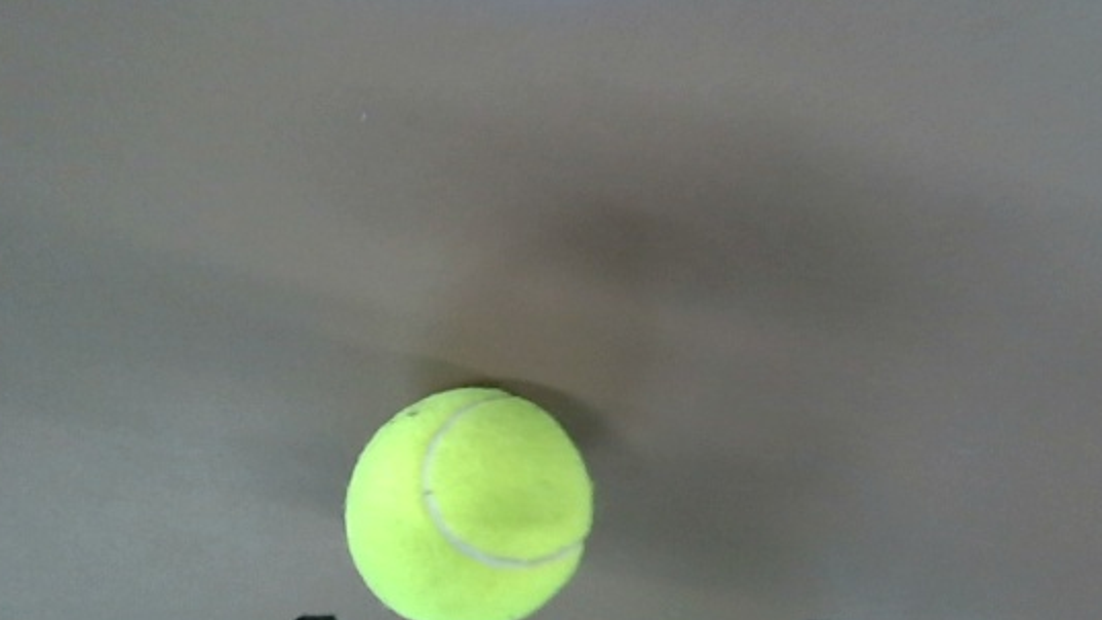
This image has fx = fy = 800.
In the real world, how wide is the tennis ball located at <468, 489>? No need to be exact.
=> roughly 6 centimeters
